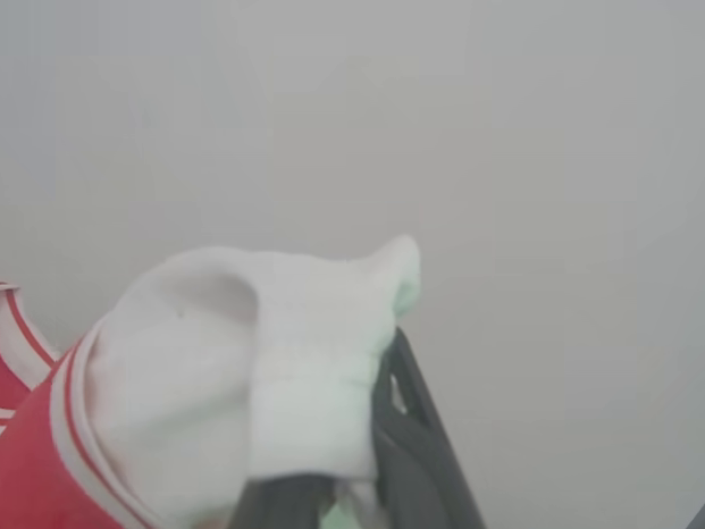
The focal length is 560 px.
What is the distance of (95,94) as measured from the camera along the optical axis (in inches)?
21.74

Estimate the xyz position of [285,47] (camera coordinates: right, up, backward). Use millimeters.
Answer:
(-59, 190, -485)

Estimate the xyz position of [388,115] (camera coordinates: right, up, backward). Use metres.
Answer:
(0.031, 0.130, -0.485)

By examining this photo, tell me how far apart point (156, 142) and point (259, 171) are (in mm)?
113

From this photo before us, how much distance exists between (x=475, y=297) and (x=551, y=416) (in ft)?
0.487

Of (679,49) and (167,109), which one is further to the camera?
(167,109)

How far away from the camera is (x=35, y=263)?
66.9cm

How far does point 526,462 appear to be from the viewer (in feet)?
1.970

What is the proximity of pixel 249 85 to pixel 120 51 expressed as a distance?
13.5 cm

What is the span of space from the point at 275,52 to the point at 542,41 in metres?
0.223

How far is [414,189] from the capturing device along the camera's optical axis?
506 mm

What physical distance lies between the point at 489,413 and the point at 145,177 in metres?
0.430

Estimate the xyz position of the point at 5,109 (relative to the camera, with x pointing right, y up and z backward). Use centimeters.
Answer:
(-37.4, 16.6, -58.8)

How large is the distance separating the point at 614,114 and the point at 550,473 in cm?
37.4

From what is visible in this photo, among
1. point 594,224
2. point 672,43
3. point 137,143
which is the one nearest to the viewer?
point 672,43

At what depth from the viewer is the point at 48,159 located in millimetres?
600

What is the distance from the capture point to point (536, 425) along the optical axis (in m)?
0.576

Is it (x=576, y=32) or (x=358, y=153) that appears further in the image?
(x=358, y=153)

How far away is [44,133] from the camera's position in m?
0.587

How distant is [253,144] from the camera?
0.530 meters

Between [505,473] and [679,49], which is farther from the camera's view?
[505,473]

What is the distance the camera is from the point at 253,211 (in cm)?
55.9

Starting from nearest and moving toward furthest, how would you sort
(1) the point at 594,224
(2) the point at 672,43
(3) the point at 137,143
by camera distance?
(2) the point at 672,43 → (1) the point at 594,224 → (3) the point at 137,143
